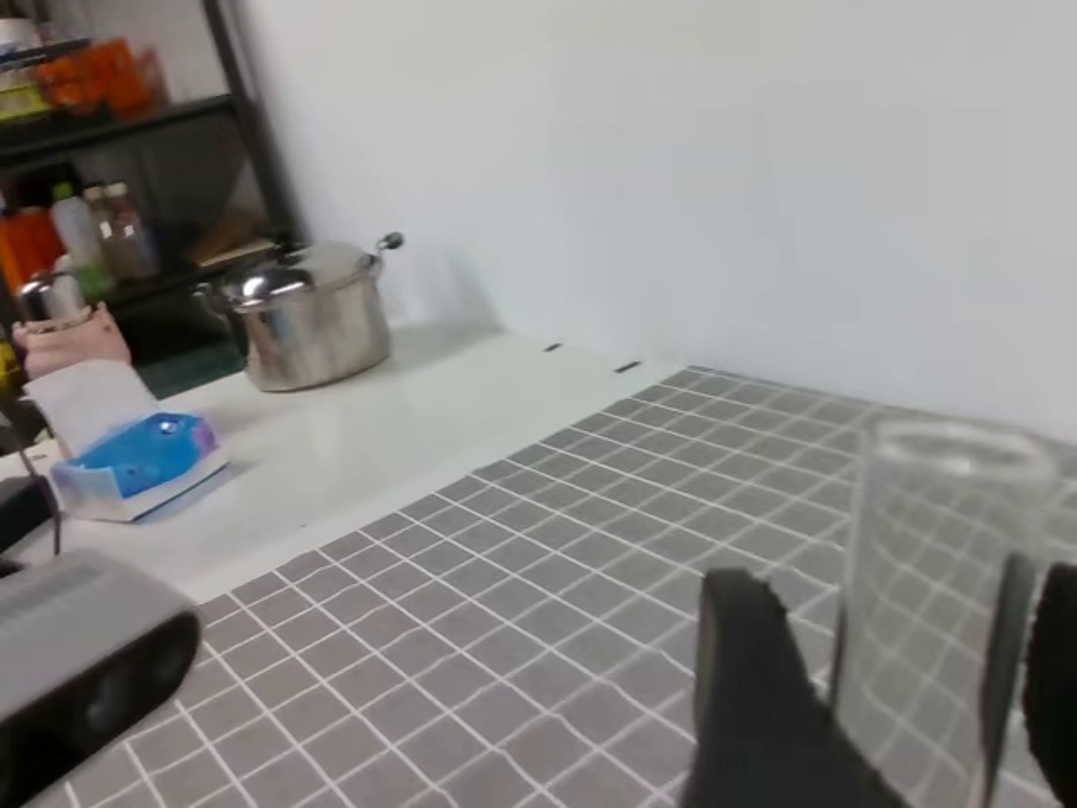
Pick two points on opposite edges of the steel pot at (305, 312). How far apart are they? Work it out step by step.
Physical size: about 18.4 cm
Edge pixels: (297, 249), (313, 386)
Apparent size = sqrt((313 - 297)^2 + (386 - 249)^2) = 138 px
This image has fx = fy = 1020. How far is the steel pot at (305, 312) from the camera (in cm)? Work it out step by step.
Distance from the camera = focal length * physical size / apparent size = 1020 * 18.4 / 138 = 136.0 cm
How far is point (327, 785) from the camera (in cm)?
55.4
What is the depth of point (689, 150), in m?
0.948
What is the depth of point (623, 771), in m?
0.519
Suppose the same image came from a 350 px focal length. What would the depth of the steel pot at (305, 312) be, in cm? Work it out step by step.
Distance from the camera = focal length * physical size / apparent size = 350 * 18.4 / 138 = 46.7 cm
